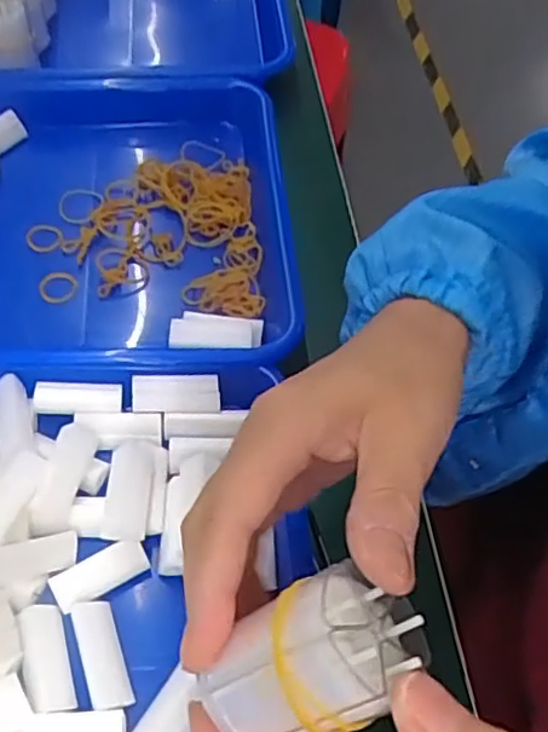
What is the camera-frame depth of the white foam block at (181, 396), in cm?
36.8
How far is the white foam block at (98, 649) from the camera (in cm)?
30.5
